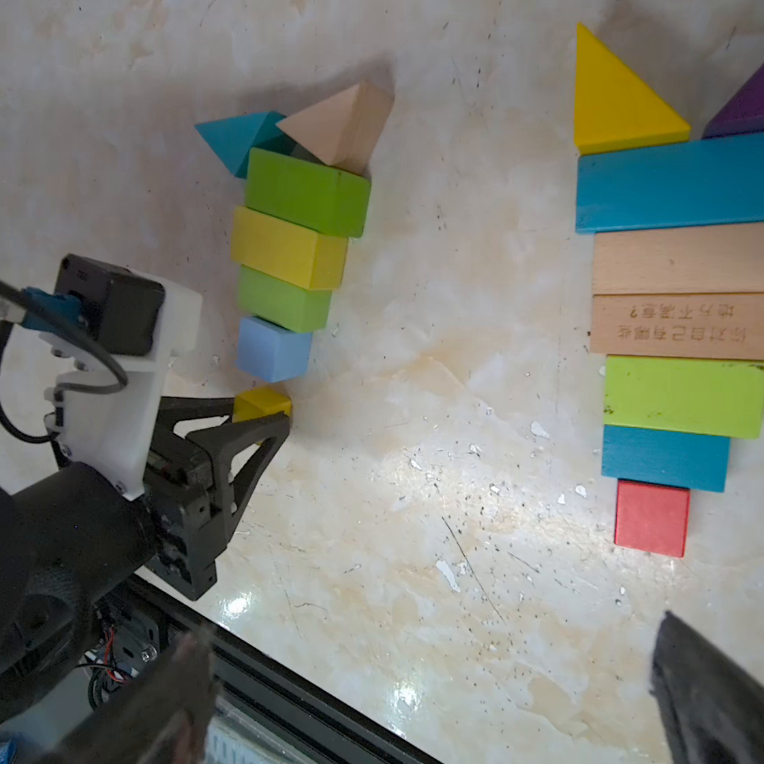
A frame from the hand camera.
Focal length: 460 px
the green bar at pixel (301, 191) size along longest axis (m): 0.07
